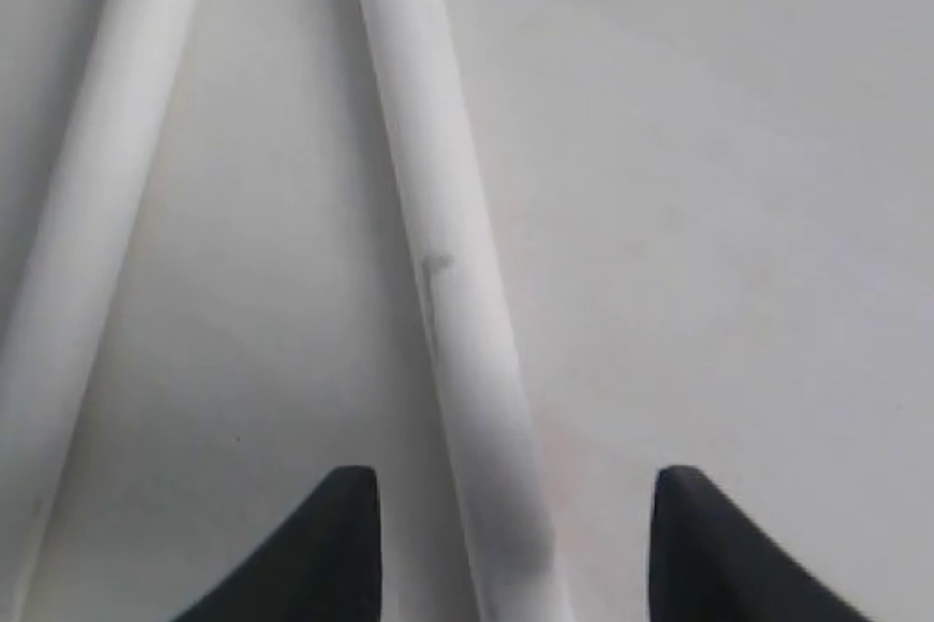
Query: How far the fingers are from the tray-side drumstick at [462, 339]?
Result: My estimate: 4.1 centimetres.
